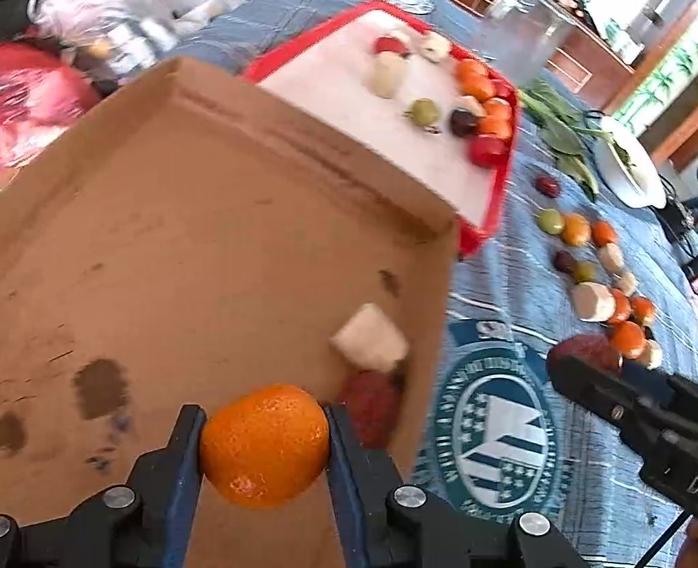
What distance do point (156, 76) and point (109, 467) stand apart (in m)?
0.212

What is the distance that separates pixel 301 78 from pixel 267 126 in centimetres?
10.2

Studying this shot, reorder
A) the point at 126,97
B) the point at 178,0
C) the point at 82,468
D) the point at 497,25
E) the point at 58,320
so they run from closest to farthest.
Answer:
the point at 82,468
the point at 58,320
the point at 126,97
the point at 497,25
the point at 178,0

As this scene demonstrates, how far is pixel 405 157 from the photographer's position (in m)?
0.325

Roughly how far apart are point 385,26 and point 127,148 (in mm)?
352

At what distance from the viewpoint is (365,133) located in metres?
0.320

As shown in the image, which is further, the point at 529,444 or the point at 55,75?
the point at 55,75

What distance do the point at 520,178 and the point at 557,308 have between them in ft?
0.455

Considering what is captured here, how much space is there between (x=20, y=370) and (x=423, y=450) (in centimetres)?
20.4

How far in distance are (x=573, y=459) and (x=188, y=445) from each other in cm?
28.5

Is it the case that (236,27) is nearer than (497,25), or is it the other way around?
(236,27)

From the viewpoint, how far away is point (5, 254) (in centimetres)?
14.5

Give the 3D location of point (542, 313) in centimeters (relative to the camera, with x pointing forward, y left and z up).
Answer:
(31.3, -15.6, -2.1)

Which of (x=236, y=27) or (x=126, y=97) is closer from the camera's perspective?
(x=126, y=97)

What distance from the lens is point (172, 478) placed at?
0.074 meters

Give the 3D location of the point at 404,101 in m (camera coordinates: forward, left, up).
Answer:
(0.368, -0.057, 0.169)

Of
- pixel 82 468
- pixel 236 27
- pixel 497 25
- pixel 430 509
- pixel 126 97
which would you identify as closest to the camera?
pixel 430 509

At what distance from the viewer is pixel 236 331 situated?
0.631 ft

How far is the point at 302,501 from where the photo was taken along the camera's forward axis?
0.170 metres

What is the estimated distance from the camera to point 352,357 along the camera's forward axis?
0.203 meters

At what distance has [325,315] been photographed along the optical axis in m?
0.221

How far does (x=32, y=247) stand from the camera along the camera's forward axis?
0.525 ft

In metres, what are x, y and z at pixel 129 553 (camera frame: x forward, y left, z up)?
(0.055, 0.036, -0.047)
